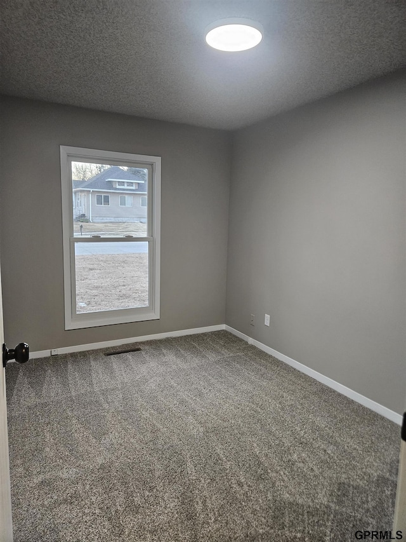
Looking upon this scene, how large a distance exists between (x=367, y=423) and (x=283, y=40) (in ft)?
8.45

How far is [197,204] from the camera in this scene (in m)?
4.21

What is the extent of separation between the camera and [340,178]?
2.92 metres

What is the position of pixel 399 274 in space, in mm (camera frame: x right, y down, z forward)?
(1396, 22, 2520)

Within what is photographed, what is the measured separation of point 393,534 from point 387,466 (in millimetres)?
1370

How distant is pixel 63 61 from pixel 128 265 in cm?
209

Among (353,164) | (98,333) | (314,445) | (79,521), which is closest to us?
(79,521)

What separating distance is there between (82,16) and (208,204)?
2.55 meters

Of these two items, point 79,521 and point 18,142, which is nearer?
point 79,521

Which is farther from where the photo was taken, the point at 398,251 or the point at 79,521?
the point at 398,251

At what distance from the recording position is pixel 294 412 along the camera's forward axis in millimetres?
2662

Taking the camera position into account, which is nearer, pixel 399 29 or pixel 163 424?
pixel 399 29

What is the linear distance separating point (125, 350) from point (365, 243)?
8.42 ft

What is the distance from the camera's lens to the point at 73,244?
12.0 ft

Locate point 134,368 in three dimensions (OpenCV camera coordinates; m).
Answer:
(-0.65, 0.92, 3.37)

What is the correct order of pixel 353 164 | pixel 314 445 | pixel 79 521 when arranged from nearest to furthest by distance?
pixel 79 521, pixel 314 445, pixel 353 164

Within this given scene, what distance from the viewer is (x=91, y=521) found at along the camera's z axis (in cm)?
167

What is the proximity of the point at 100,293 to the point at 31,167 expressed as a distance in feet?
4.70

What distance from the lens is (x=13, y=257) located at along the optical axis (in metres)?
3.34

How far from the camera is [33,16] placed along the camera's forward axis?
1.89 meters

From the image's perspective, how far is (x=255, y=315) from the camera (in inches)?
158

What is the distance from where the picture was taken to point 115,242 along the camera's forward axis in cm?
389

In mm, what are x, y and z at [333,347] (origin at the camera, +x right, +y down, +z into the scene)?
(1127, 655, 3059)
